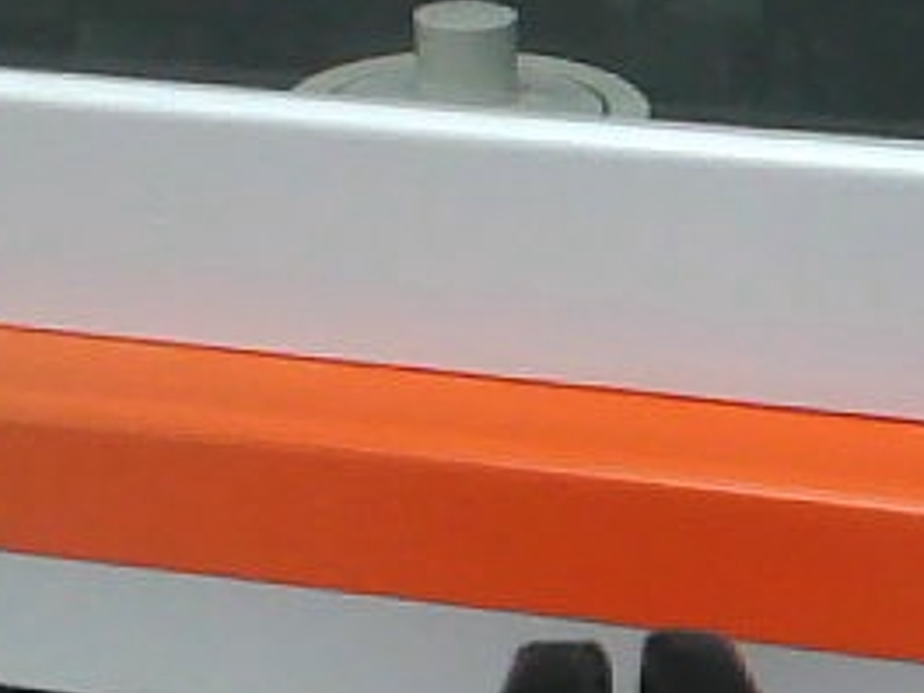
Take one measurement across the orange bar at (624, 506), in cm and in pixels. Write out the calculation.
Physical size ≈ 3.1 cm
Opposite edges: (612, 616), (636, 397)
Size in pixels = sqrt((636 - 612)^2 + (616 - 397)^2) = 220 px
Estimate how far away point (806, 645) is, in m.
0.24
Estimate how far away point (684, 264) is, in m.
0.24
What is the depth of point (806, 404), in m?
0.25
